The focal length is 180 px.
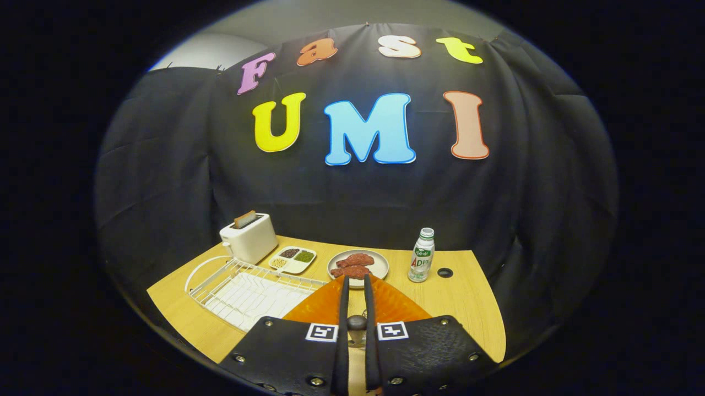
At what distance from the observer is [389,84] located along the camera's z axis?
1.770 ft

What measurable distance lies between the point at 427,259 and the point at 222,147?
1.192m

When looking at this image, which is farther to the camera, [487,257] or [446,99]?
[487,257]

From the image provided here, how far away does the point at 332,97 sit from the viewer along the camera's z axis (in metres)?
0.611

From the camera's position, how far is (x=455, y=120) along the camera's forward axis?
51.4cm

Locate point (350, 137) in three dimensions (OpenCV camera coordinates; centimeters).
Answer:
(-3.2, -29.7, 64.0)

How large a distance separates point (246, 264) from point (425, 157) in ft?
2.484

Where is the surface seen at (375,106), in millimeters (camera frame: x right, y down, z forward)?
(65, -421, 577)

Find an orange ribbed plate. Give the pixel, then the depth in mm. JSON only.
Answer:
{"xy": [396, 305], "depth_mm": 86}

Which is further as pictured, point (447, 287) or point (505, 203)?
point (505, 203)

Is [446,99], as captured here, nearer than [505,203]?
Yes

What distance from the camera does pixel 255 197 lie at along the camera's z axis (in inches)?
32.35

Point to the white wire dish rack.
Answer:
(248, 291)

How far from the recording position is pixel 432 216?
64.3 centimetres

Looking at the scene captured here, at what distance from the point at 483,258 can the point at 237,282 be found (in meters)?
0.997

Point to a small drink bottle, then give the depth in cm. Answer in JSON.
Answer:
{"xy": [422, 256], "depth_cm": 45.1}

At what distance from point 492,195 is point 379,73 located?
0.713 metres

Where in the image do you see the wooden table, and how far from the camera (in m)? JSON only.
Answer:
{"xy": [468, 308], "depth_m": 0.343}

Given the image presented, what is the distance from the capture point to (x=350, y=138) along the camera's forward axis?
64.1cm

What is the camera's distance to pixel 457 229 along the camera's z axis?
0.635 meters

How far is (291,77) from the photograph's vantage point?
24.22 inches
